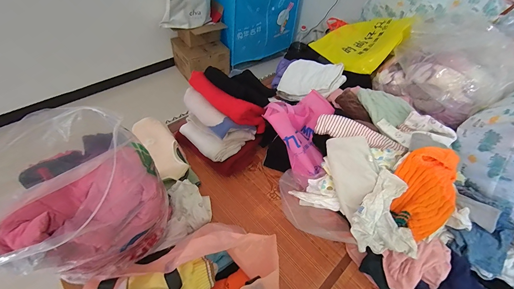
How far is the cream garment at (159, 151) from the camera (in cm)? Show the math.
Opposite edges: (142, 118), (180, 178)
Physical span ≈ 26.1 cm
Span in the image = √((180 - 142)² + (178 - 118)²) = 71 px
Focal length ≈ 240 px
Depth = focal length · physical span / span in the image = 240 · 26.1 / 71 = 88.2 cm
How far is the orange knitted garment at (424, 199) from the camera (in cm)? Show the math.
Opposite edges: (423, 147), (423, 239)
Physical span ≈ 27.1 cm
Span in the image = 239 - 147 = 92 px
Depth = focal length · physical span / span in the image = 240 · 27.1 / 92 = 70.7 cm
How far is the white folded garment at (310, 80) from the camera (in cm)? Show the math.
Opposite edges: (280, 78), (342, 84)
Physical span ≈ 30.7 cm
Span in the image = √((342 - 280)² + (84 - 78)²) = 62 px
Depth = focal length · physical span / span in the image = 240 · 30.7 / 62 = 118.8 cm
